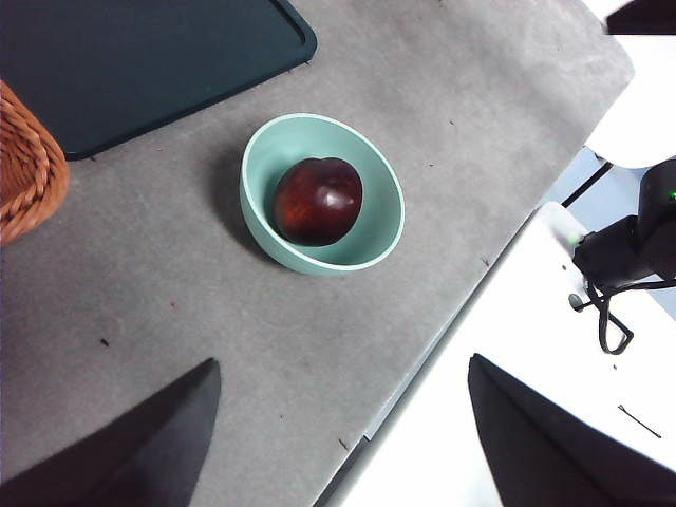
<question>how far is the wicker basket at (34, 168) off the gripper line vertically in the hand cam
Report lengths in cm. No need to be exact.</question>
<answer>3 up</answer>
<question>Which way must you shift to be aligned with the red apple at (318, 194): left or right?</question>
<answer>left</answer>
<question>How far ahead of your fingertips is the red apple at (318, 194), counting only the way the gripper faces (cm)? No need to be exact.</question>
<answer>21</answer>
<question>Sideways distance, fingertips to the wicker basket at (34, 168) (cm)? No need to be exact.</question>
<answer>15 to the left</answer>
